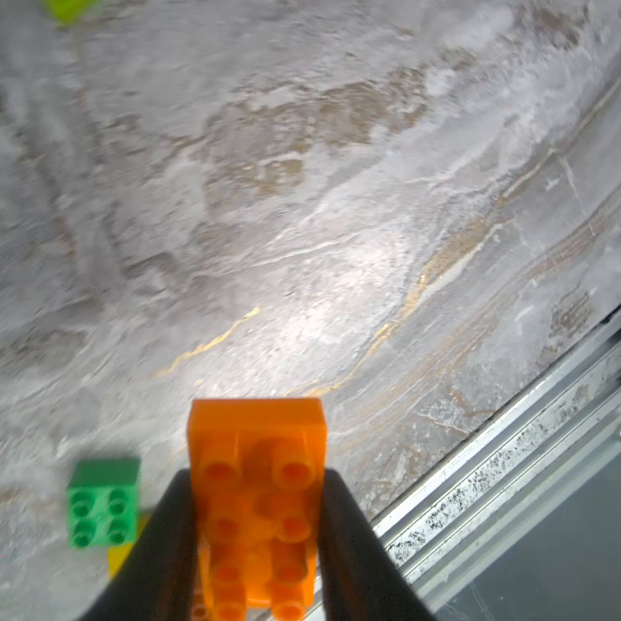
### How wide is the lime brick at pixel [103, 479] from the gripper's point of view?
1.3 inches or so.

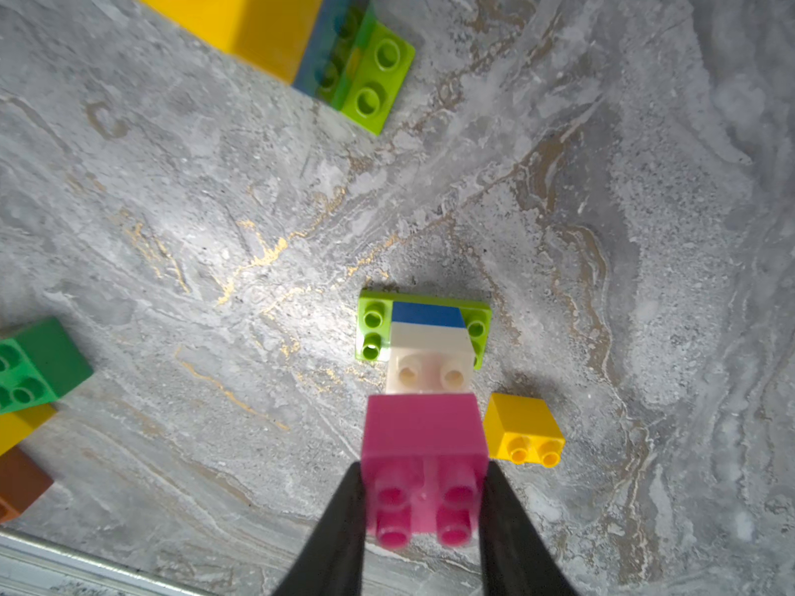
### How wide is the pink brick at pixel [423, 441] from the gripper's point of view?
1.2 inches or so.

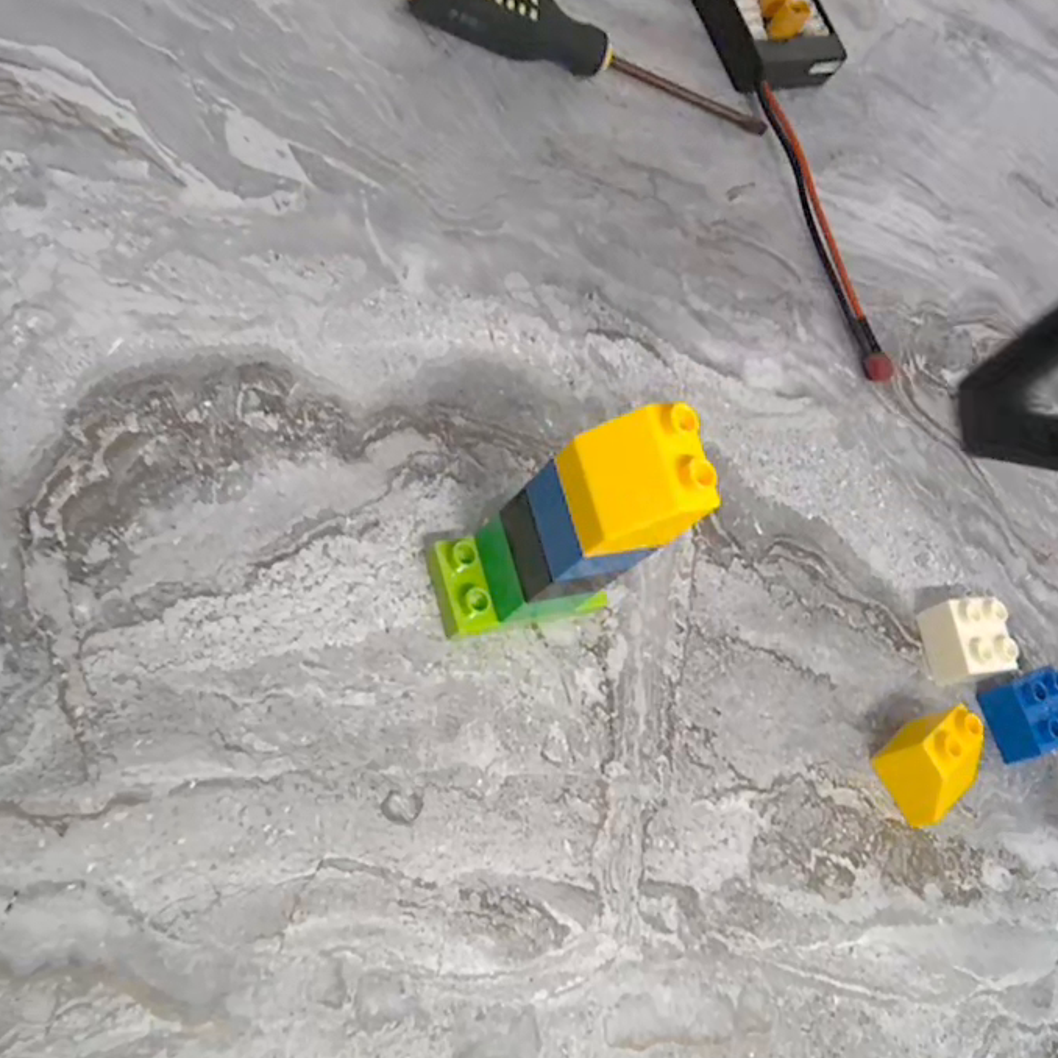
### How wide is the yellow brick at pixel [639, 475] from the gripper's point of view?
1.6 inches or so.

